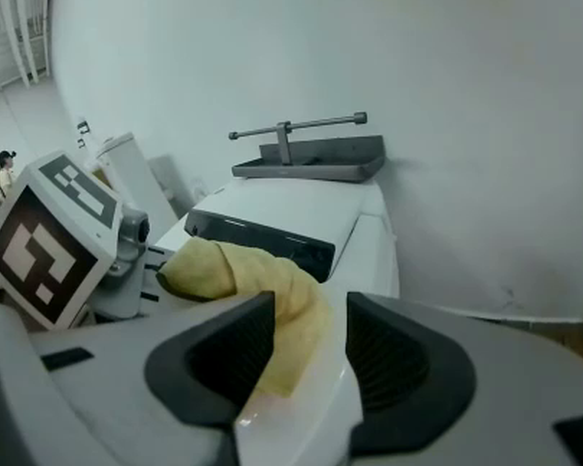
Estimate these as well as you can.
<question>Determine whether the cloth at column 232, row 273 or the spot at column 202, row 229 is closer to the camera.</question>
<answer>The cloth at column 232, row 273</answer>
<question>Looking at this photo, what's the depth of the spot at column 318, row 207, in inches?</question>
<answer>Around 11 inches</answer>
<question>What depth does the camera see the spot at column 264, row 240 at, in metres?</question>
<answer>Around 0.27 metres</answer>
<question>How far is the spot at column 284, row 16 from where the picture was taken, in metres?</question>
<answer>Around 0.26 metres</answer>
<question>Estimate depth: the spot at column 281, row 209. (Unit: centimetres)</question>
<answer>Around 30 centimetres</answer>
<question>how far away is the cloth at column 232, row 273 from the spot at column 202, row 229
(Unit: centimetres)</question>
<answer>Around 21 centimetres</answer>
